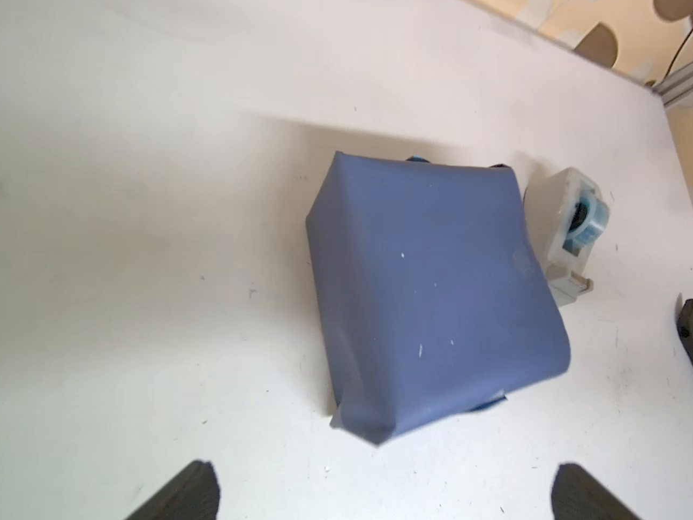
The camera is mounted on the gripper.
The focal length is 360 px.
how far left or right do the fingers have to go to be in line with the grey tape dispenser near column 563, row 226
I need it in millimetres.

164 mm right

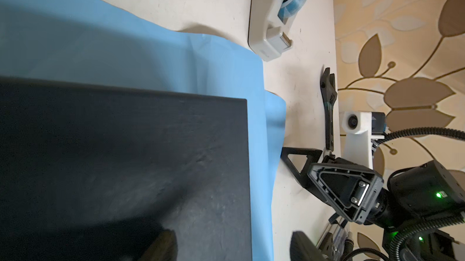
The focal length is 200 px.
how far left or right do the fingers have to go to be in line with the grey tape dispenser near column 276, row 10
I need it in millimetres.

58 mm right

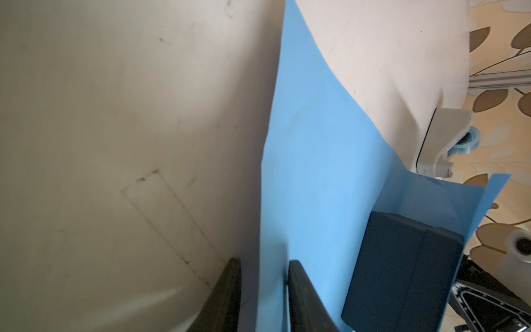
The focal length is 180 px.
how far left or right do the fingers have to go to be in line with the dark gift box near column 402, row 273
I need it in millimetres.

138 mm right

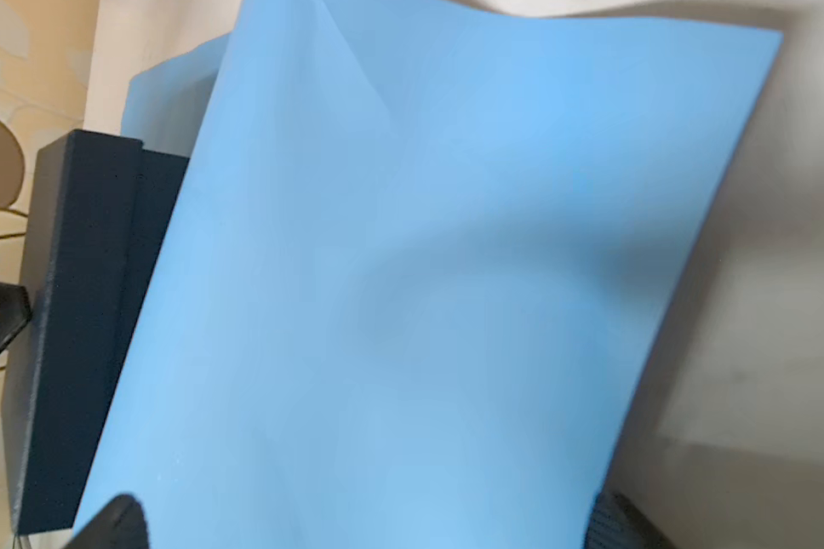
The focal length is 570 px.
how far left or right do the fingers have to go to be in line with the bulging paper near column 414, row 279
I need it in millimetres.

13 mm right

